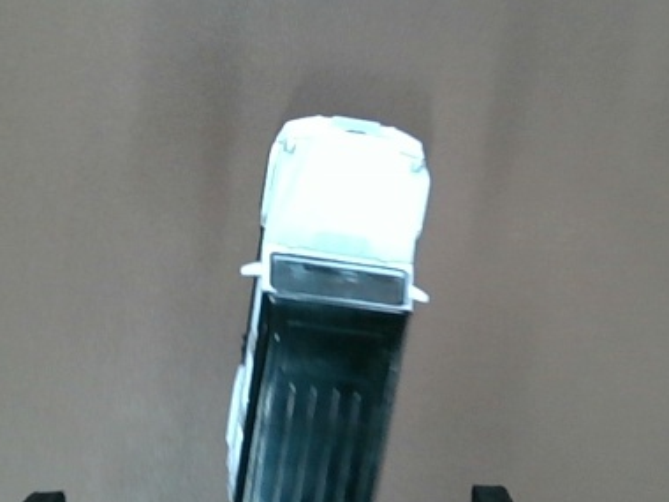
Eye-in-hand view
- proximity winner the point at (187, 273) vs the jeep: The jeep
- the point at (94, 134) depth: 0.224 meters
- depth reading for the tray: Not in view
